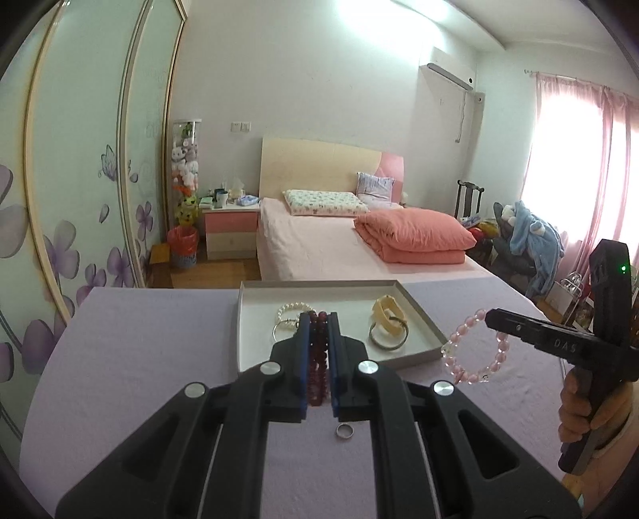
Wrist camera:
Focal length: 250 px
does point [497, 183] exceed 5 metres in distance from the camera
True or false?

false

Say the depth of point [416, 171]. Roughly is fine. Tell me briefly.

Point [416, 171] sits 2.5 metres from the camera.

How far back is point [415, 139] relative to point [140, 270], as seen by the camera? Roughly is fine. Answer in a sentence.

The distance from the camera to point [415, 139] exceeds that to point [140, 270] by 1.1 metres.

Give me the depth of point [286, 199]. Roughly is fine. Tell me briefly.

The camera's distance to point [286, 199] comes out to 2.0 metres.

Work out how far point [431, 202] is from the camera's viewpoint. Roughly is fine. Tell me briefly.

The depth of point [431, 202] is 2.8 metres.

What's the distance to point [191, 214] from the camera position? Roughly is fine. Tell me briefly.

Looking through the camera, point [191, 214] is about 1.8 metres away.

